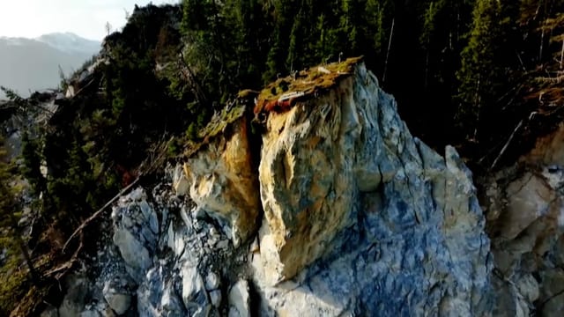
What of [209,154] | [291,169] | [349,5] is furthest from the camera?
[349,5]

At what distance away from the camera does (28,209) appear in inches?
1264

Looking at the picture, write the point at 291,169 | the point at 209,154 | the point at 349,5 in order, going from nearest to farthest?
the point at 291,169 → the point at 209,154 → the point at 349,5

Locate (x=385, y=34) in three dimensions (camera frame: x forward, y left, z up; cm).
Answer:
(2288, -627, 750)

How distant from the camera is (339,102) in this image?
14875 millimetres

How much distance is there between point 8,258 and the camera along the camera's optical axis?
84.6 feet

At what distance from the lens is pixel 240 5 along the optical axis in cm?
2841

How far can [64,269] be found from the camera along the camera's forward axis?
1953 centimetres

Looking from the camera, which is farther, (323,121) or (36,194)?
(36,194)

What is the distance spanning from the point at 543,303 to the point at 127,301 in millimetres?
20089

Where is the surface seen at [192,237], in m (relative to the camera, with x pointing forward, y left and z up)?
(18.02, 4.27, -3.76)

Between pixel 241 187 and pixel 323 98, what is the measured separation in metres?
5.48

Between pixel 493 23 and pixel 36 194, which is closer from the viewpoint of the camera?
pixel 493 23

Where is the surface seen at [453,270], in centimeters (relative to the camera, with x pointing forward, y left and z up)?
(1623, -737, -483)

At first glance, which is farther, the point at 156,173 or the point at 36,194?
the point at 36,194

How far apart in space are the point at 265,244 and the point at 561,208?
46.1ft

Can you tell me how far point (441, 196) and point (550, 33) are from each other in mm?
12626

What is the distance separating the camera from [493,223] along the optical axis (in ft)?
61.1

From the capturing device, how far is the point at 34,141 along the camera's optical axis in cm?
2845

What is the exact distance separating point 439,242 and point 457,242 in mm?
939

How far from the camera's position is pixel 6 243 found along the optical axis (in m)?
18.9

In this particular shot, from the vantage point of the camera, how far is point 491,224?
1862 centimetres

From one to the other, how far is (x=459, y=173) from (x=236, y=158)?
1022 cm
